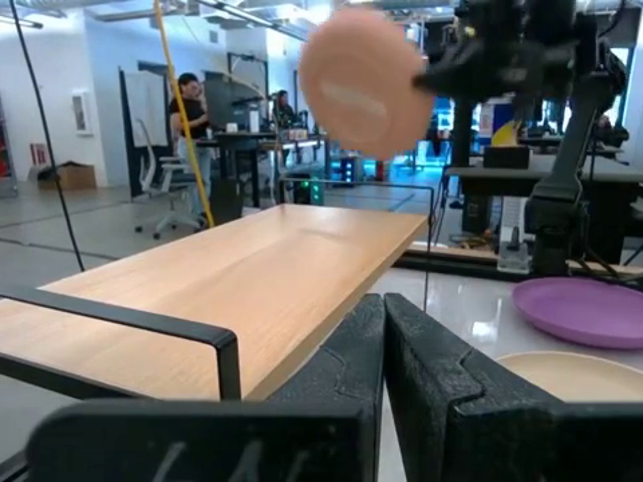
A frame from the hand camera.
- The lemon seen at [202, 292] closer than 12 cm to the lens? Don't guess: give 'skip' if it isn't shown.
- skip
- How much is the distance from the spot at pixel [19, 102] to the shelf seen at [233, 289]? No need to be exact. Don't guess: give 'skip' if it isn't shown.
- 642 cm
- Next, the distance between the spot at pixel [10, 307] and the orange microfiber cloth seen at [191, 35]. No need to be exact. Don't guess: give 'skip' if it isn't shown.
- skip
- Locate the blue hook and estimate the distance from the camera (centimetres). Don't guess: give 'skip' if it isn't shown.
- skip
